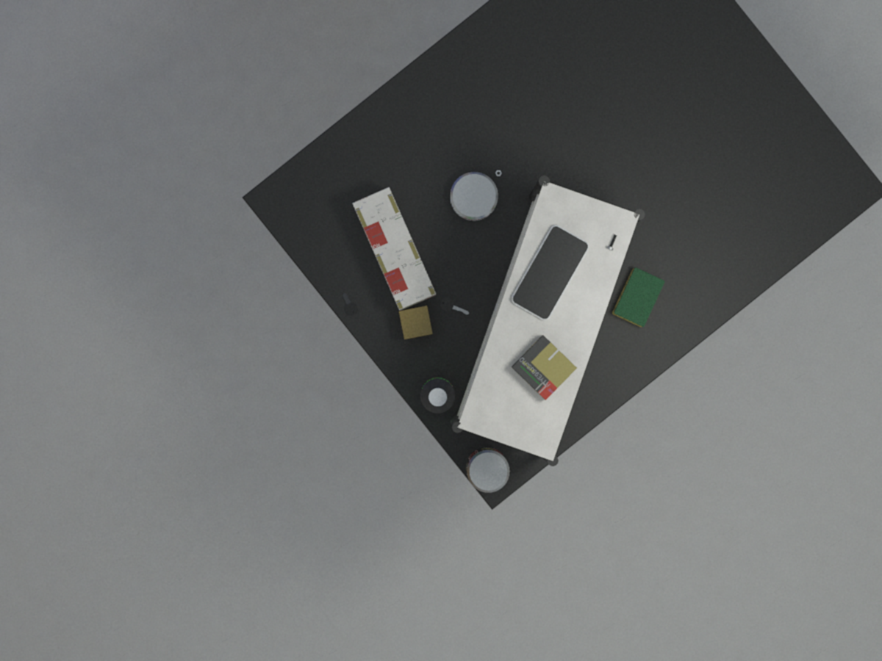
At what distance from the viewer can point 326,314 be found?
4.10 meters

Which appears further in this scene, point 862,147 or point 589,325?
point 862,147

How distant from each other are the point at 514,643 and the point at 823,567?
2.335 ft

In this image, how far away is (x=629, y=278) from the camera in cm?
327.5

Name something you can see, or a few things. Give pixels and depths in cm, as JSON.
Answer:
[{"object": "can", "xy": [474, 196], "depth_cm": 327.4}, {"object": "box", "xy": [394, 249], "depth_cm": 323.5}]

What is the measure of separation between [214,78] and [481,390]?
1.41 m

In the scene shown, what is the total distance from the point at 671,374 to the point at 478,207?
996 mm

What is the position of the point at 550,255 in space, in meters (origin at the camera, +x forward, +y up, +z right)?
(2.993, 0.122, 0.179)

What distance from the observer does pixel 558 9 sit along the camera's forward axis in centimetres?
331.3

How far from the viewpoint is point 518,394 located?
3.00 m

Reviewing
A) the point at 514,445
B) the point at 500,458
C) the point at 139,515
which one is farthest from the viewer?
the point at 139,515

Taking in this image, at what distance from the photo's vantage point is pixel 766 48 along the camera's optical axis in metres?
3.31

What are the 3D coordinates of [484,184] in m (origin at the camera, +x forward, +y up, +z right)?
(3.274, 0.260, 0.078)

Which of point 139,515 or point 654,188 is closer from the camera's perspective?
point 654,188

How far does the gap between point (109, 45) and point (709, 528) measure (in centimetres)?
172.1

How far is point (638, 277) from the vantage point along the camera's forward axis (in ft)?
10.73

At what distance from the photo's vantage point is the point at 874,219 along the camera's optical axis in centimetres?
411.0

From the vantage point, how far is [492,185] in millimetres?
3274
